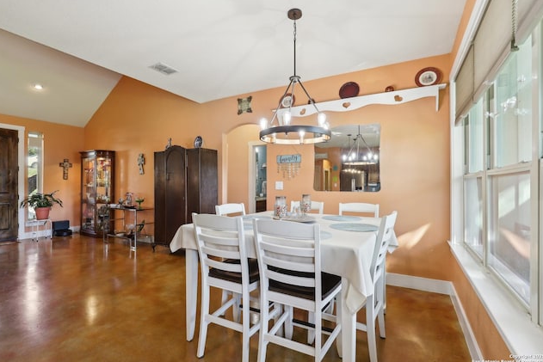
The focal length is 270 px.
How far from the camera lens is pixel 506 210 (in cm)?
159

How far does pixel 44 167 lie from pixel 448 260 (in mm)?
7625

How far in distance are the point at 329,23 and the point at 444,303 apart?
2.87 meters

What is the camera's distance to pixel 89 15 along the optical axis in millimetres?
2276

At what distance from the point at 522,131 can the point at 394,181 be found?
183 centimetres

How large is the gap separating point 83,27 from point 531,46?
10.4 ft

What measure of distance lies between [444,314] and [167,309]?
2527 millimetres

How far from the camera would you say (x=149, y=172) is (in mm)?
5445

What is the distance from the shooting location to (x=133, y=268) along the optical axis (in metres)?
3.73

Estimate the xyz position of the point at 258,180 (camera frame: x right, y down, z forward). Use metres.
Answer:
(-0.29, -0.02, 6.06)

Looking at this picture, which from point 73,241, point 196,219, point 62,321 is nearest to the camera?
point 196,219

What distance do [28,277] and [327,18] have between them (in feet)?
14.8

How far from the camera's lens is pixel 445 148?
9.53 feet

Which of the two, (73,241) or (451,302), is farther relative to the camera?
(73,241)

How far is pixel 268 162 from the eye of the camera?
13.2 feet

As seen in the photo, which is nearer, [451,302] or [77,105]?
[451,302]

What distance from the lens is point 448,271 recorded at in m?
2.88

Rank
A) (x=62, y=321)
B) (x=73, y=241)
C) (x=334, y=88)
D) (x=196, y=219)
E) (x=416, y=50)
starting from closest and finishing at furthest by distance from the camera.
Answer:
(x=196, y=219)
(x=62, y=321)
(x=416, y=50)
(x=334, y=88)
(x=73, y=241)

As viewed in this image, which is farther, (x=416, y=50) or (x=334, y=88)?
(x=334, y=88)

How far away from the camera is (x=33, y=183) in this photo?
590 centimetres

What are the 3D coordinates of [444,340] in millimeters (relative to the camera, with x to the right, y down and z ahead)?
(1290, 1195, 2051)

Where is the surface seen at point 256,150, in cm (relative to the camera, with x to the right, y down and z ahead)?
(-32, -66, 596)

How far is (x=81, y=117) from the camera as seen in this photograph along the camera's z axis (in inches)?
251
